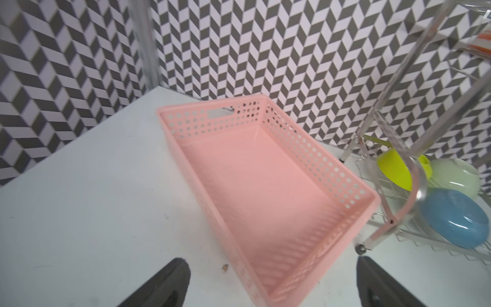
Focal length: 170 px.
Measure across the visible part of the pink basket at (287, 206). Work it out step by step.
Real size ≈ 35.4 cm
Opposite edges: (158, 109), (332, 263)
Apparent size = √((332 − 158)² + (263 − 109)²) = 232 px
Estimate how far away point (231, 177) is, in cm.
34.5
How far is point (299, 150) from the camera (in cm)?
39.5
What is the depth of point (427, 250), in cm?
34.9
